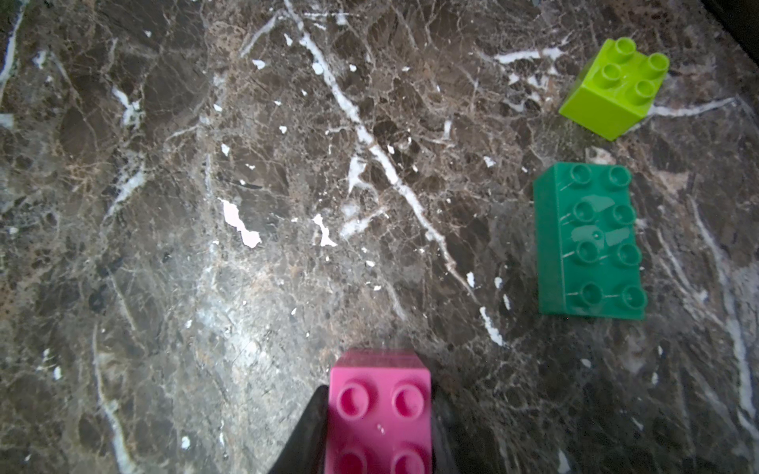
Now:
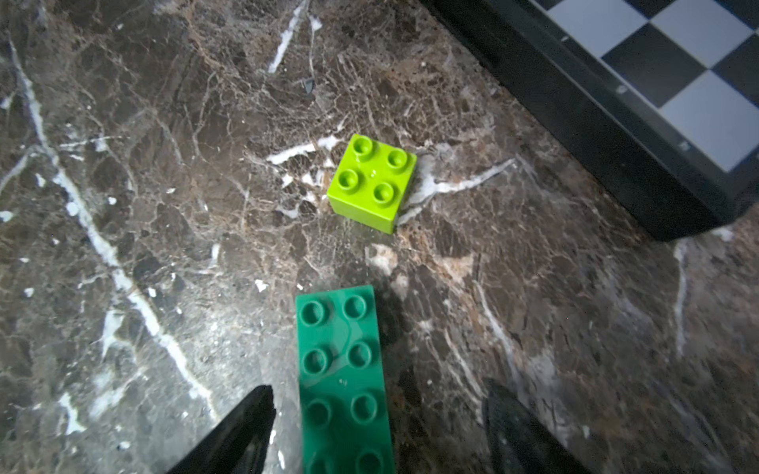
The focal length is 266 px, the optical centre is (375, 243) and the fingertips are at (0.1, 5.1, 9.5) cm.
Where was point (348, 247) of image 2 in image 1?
[569, 145]
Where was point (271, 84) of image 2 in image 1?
out of view
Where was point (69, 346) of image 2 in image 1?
[319, 179]
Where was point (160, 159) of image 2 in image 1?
[395, 40]
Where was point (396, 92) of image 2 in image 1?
[620, 19]
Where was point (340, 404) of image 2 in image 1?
[599, 250]
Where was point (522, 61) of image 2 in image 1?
out of view
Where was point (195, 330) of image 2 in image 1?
[430, 187]
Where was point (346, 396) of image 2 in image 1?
[605, 244]
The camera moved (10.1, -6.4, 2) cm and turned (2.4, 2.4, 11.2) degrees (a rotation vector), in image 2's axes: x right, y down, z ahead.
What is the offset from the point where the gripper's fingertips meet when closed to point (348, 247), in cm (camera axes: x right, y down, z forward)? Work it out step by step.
In image 1: (569, 145)
Lens distortion: small
With the camera's turn undone = (569, 145) rotated by (-2.4, -2.4, -11.2) degrees = (529, 127)
Shift in x = 529 − 348 = 181 px
Pixels from centre = 529 − 375 = 154 px
Depth = (focal length × move right − pixels from centre × move ahead) / shift = (266 × 10.1 − 154 × 2) / 181 = (2686.6 − 308) / 181 = 2378.6 / 181 = 13.1 cm
Right of the camera = (x − centre x) × depth / focal length = (348 − 375) × 13.1 / 266 = -1.3 cm
Down from the camera = (y − centre y) × depth / focal length = (247 − 243) × 13.1 / 266 = 0.2 cm
From the fingertips = (right, down, depth) − fingertips = (-1.3, 0.2, 13.1) − (0.1, 5.1, 9.5) = (-1.4, -4.9, 3.6) cm
Would closing now pinch that exact spot? no
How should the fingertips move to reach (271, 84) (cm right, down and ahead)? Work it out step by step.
In image 1: out of view, so can't triangulate
Estimated depth ≈ 15.4 cm
Right of the camera ≈ -6.1 cm
Down from the camera ≈ -8.6 cm
From the fingertips = (right, down, depth) − fingertips = (-6.1, -8.6, 15.4) − (0.1, 5.1, 9.5) = (-6.2, -13.7, 5.9) cm
Would closing now pinch that exact spot? no
